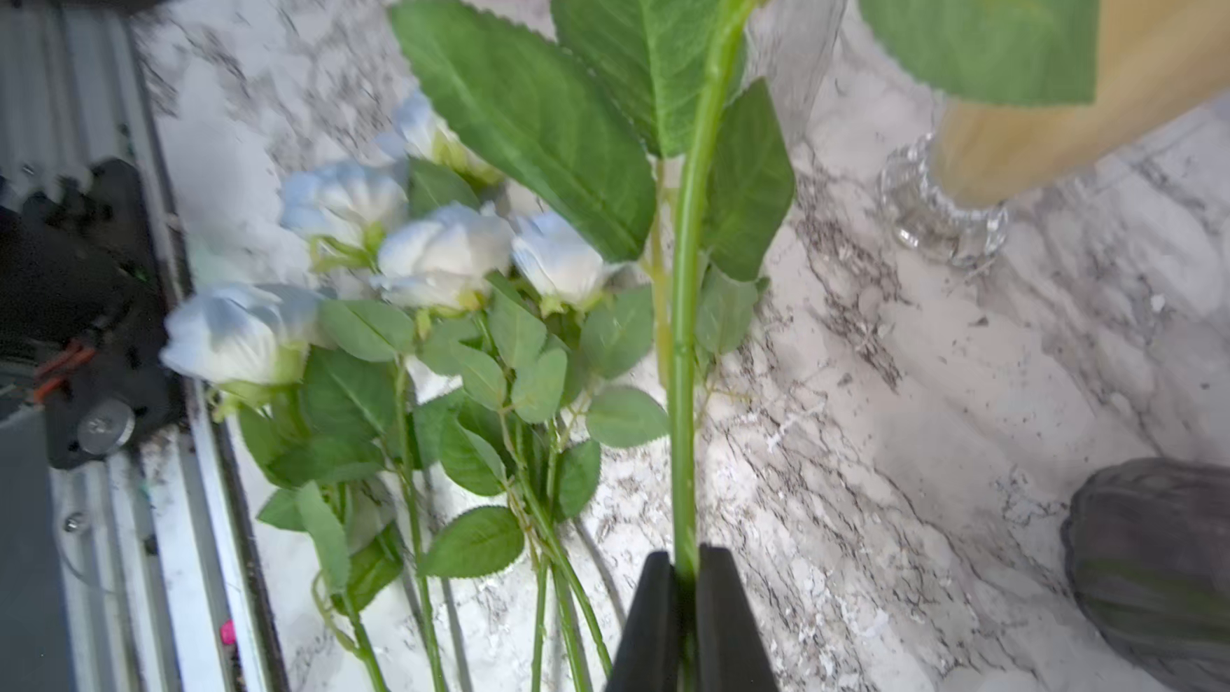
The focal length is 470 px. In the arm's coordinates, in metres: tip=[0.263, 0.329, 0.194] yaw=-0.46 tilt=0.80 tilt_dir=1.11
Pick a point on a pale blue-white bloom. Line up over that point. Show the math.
Pale blue-white bloom: pixel (441, 256)
Going straight down, the gripper lands at: (677, 523)
Offset right in the image ≈ -0.128 m
Offset up in the image ≈ 0.126 m
Image right, in the arm's axes = (cos(yaw), sin(yaw)) = (cos(-0.46), sin(-0.46)) = (0.896, -0.444)
Image up, in the arm's axes = (-sin(yaw), cos(yaw)) = (0.444, 0.896)
Move = offset right × image right + offset up × image up = -0.128 × (0.896, -0.444) + 0.126 × (0.444, 0.896) = (-0.059, 0.170) m
Goal = tip + move = (0.263, 0.329) + (-0.059, 0.170) = (0.204, 0.499) m
Length of the move = √((-0.059)² + 0.170²) = 0.180 m
Lined up before moving (within 0.02 m)? 0.180 ≥ 0.02, so no
